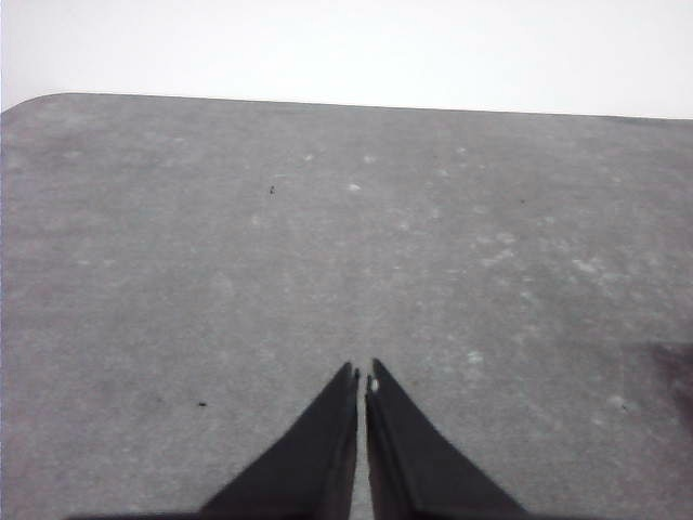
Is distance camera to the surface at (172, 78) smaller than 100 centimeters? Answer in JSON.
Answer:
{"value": true}
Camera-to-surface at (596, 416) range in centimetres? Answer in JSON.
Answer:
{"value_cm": 26}
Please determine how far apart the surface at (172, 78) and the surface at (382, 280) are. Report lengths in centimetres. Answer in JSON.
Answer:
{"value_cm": 49}
